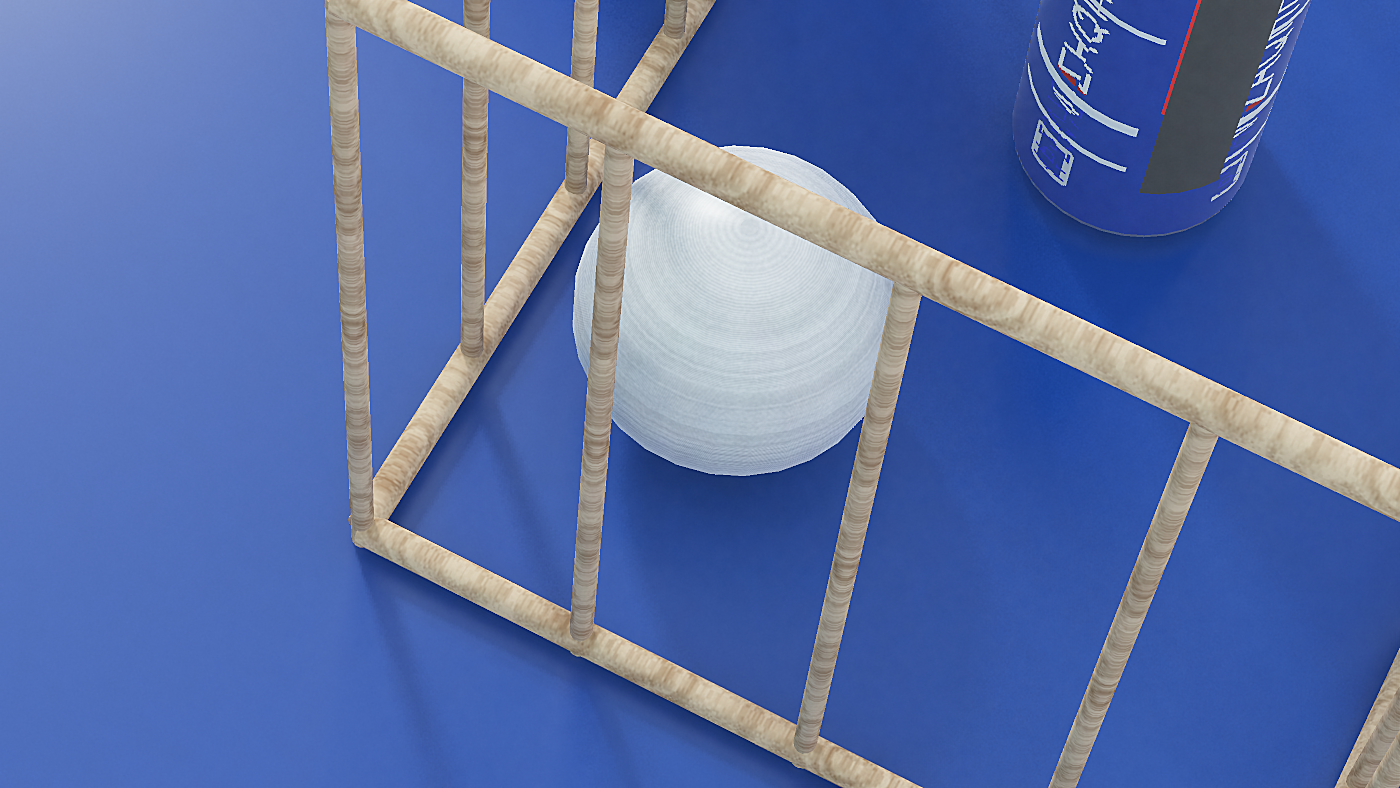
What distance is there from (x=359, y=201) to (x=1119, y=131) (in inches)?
7.62

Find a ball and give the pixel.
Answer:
(736, 327)

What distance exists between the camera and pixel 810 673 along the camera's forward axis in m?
0.688

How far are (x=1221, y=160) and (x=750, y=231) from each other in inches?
4.59

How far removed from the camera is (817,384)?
2.331 ft

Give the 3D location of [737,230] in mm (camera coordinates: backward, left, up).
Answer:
(-706, -7, 32)

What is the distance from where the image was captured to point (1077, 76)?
0.746 meters

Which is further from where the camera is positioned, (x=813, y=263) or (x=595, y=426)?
(x=813, y=263)

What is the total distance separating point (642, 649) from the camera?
728mm

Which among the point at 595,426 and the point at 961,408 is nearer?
the point at 595,426

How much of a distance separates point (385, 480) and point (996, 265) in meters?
0.142

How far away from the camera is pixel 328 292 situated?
2.528 feet

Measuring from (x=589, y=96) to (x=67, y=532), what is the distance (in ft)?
0.734

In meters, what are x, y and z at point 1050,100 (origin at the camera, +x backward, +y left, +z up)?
(-0.762, -0.073, 0.062)

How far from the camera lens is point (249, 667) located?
0.729 m

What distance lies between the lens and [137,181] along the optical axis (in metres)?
0.781

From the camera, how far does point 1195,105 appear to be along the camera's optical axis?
73.9 centimetres

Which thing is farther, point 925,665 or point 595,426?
point 925,665
